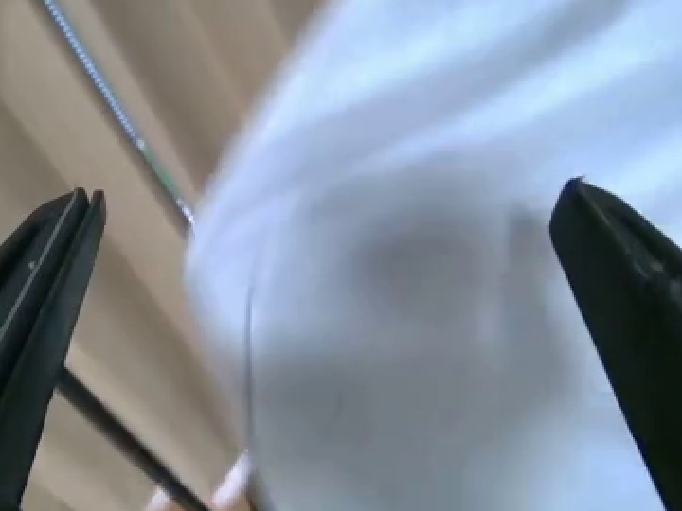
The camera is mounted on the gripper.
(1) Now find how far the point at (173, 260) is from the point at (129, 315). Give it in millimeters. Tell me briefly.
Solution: As the crow flies, the point at (129, 315) to the point at (173, 260) is 110 millimeters.
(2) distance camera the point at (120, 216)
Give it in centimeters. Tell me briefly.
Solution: The point at (120, 216) sits 71 centimeters from the camera.
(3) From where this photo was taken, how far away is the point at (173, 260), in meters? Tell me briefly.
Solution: The camera is separated from the point at (173, 260) by 0.77 meters.
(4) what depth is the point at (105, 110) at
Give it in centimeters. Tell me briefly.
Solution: From where the picture was taken, the point at (105, 110) is about 62 centimeters away.
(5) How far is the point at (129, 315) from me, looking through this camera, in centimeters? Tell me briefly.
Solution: From where the picture was taken, the point at (129, 315) is about 81 centimeters away.
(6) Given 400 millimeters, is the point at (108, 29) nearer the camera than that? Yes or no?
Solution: no
